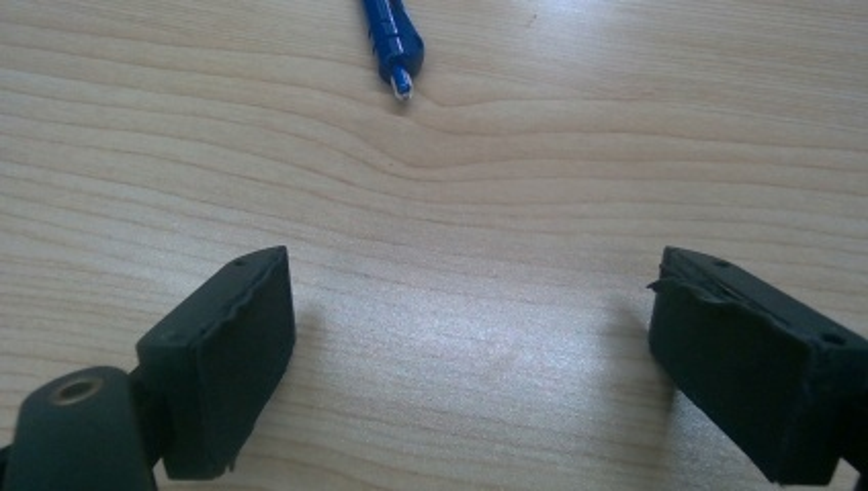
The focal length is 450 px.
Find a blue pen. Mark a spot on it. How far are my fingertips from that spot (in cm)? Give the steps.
Where the fingertips would meet: at (468, 271), depth ≈ 11.2 cm
Blue pen: at (400, 46), depth ≈ 13.7 cm
Forward = object depth − fingertip depth = 13.7 − 11.2 = 2.5 cm
Right of the fingertips ≈ -1.9 cm
Down from the fingertips ≈ -6.8 cm
Distance = √(forward² + right² + down²) = √(2.5² + (-1.9)² + (-6.8)²) = 7.5 cm
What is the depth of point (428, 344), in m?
0.103
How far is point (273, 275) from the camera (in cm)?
7.8
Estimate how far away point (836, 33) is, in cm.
15.2
